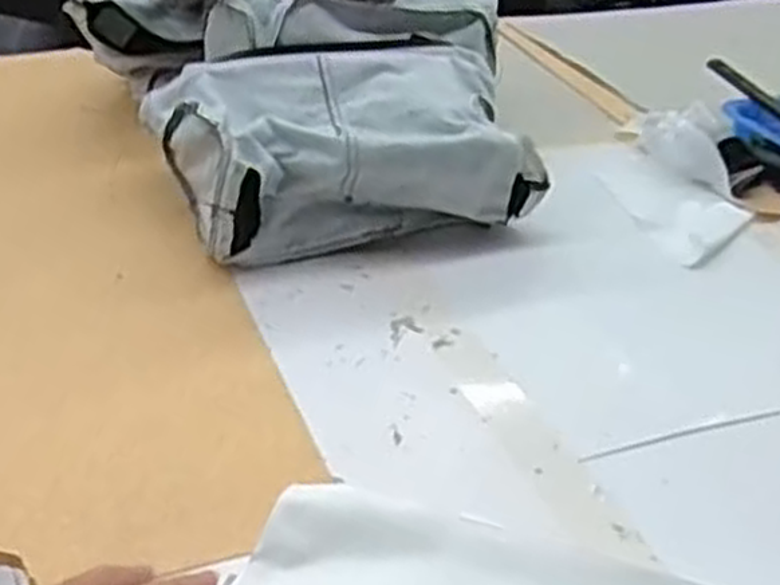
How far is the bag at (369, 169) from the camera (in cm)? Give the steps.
Edge pixels: (190, 203), (529, 142)
Actual size: about 28.4 cm
Apparent size = sqrt((529 - 190)^2 + (203 - 142)^2) = 344 px
Focal length: about 1020 px
Depth = focal length * actual size / apparent size = 1020 * 28.4 / 344 = 84.2 cm
